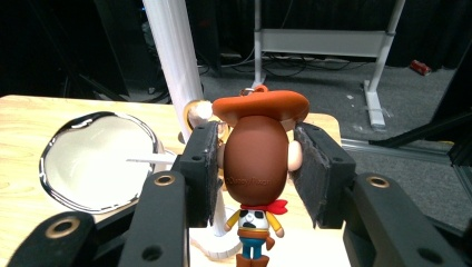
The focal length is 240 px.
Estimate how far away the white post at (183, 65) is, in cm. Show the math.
Physical size ≈ 1.9 cm
Edges: (162, 71), (196, 62)
Size in the image = √((196 - 162)² + (71 - 62)²) = 35 px
Depth = focal length · physical size / size in the image = 240 · 1.9 / 35 = 13.0 cm
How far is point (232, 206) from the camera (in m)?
0.306
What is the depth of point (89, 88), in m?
1.534
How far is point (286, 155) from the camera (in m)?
0.082
